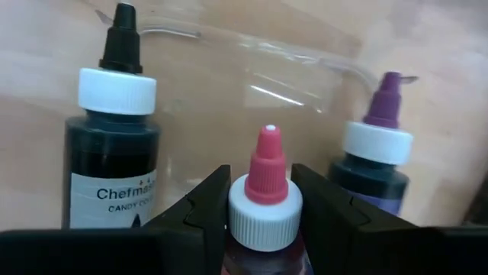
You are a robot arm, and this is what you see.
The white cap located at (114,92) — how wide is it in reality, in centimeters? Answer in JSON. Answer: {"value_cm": 1.5}
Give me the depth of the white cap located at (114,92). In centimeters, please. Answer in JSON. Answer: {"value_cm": 8.9}
